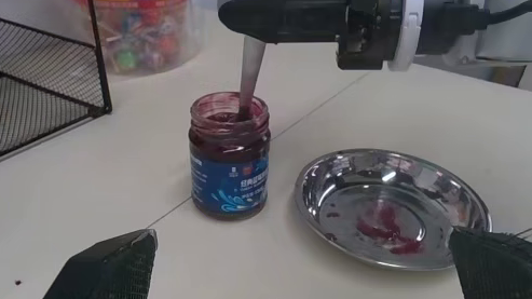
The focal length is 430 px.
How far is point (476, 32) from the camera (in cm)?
24.1
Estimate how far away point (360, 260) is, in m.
0.296
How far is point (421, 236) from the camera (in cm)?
31.3
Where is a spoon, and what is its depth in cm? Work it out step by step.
Pixel: (246, 71)
Endpoints: (243, 112), (255, 39)
Size in pixels = √((255 - 243)² + (112 - 39)²) = 74 px
Real size ≈ 5.0 cm
Depth = focal length · real size / size in pixels = 430 · 5.0 / 74 = 29.1 cm
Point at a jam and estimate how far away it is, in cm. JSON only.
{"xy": [229, 153], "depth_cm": 28.7}
